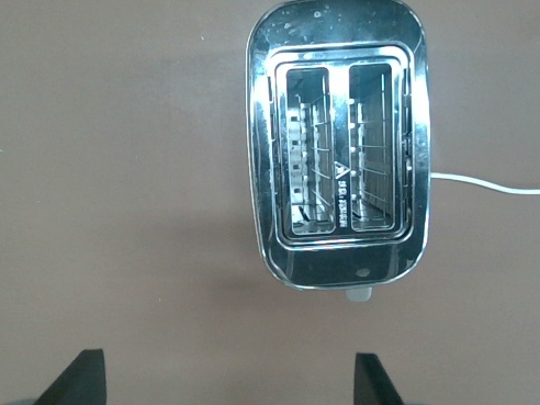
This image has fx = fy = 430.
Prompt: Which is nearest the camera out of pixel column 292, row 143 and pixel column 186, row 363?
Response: Pixel column 292, row 143.

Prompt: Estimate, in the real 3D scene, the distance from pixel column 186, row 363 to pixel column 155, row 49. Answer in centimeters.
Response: 41.6 centimetres.

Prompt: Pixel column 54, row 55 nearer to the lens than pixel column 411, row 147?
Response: No.

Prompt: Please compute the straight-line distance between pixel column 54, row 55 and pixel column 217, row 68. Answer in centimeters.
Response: 20.2 centimetres.

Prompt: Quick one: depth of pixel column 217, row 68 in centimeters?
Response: 52.5 centimetres.

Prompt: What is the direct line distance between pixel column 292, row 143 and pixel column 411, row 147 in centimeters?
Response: 13.0 centimetres.

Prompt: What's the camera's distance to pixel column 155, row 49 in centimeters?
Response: 52.0 centimetres.

